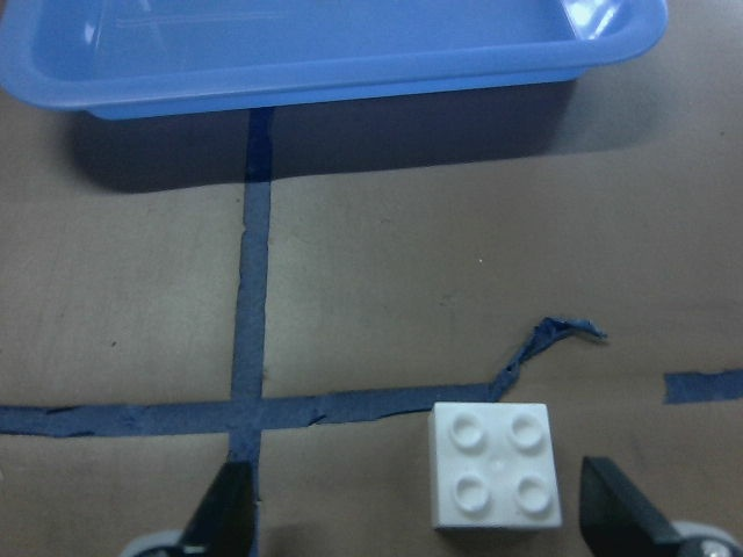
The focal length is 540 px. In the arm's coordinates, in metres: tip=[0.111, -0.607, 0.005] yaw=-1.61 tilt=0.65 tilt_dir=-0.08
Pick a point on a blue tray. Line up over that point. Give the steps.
Blue tray: pixel (114, 58)
Going straight down, the gripper lands at: (412, 475)
Offset right in the picture ≈ -0.128 m
Offset up in the picture ≈ 0.182 m
Picture right, in the arm's axes = (cos(yaw), sin(yaw)) = (cos(-1.61), sin(-1.61)) = (-0.039, -0.999)
Picture up, in the arm's axes = (-sin(yaw), cos(yaw)) = (0.999, -0.039)
Move = offset right × picture right + offset up × picture up = -0.128 × (-0.039, -0.999) + 0.182 × (0.999, -0.039) = (0.187, 0.121) m
Target = tip + move = (0.111, -0.607) + (0.187, 0.121) = (0.298, -0.486) m
Distance to move = √(0.187² + 0.121²) = 0.223 m
Lined up to begin with (within 0.02 m)? 0.223 ≥ 0.02, so no
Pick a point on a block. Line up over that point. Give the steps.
Block: pixel (493, 480)
Going straight down, the gripper lands at: (412, 475)
Offset right in the picture ≈ 0.020 m
Offset up in the picture ≈ -0.004 m
Picture right, in the arm's axes = (cos(yaw), sin(yaw)) = (cos(-1.61), sin(-1.61)) = (-0.039, -0.999)
Picture up, in the arm's axes = (-sin(yaw), cos(yaw)) = (0.999, -0.039)
Move = offset right × picture right + offset up × picture up = 0.020 × (-0.039, -0.999) + (-0.004) × (0.999, -0.039) = (-0.005, -0.020) m
Target = tip + move = (0.111, -0.607) + (-0.005, -0.020) = (0.106, -0.627) m
Distance to move = √((-0.005)² + (-0.020)²) = 0.021 m
Lined up to begin with (within 0.02 m)? 0.021 ≥ 0.02, so no
